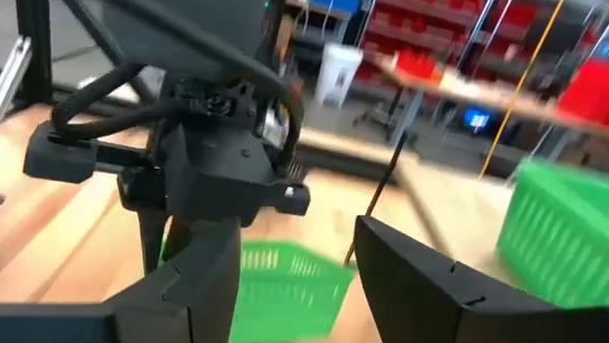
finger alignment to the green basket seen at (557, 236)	Right by 0.143 m, down by 0.043 m
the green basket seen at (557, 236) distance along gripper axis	0.065 m
